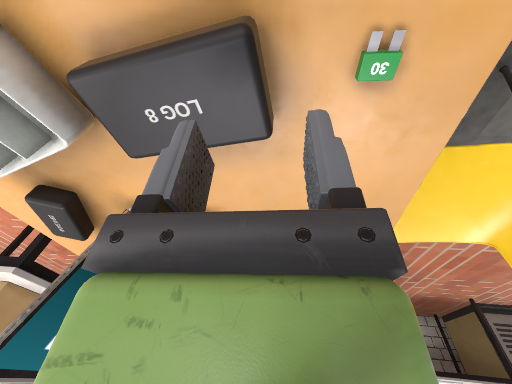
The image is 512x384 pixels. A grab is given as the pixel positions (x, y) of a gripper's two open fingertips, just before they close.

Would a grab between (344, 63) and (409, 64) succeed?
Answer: Yes

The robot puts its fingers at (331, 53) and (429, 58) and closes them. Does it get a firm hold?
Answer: Yes

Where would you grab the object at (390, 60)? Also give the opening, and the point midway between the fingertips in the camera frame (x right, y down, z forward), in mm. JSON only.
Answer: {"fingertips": [[346, 55], [413, 56]], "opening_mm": 52, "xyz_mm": [100, -110, 172]}

